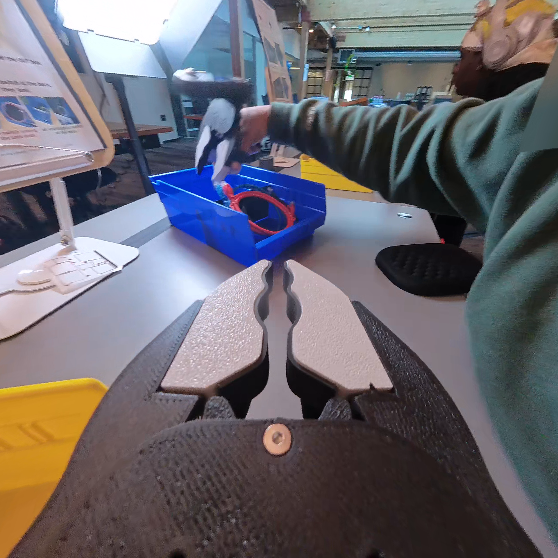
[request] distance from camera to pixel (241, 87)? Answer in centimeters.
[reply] 38.4 centimeters.
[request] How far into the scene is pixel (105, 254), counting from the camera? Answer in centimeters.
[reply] 41.6 centimeters.
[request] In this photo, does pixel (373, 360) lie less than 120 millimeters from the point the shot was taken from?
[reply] Yes.
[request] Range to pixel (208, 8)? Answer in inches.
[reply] 19.4 inches.
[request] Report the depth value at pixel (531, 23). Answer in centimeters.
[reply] 63.3 centimeters.
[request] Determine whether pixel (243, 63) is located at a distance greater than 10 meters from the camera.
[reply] No.
